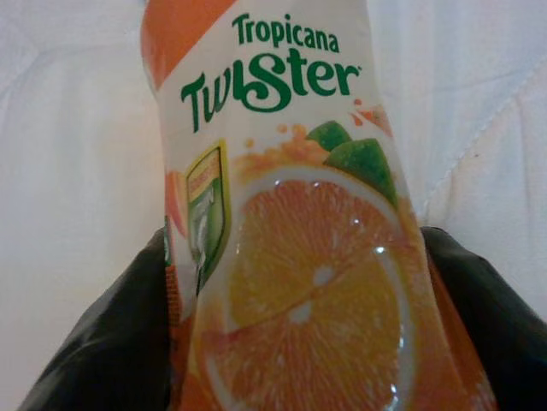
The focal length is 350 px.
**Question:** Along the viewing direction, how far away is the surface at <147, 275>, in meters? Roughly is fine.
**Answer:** 0.07

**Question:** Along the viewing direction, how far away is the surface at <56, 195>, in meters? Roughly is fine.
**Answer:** 0.11

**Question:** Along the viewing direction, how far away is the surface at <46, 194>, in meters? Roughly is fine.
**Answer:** 0.11

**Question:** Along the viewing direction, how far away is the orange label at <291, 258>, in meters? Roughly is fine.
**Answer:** 0.06

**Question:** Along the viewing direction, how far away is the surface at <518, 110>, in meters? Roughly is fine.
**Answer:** 0.10

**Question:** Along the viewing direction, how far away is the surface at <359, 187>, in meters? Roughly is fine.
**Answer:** 0.07

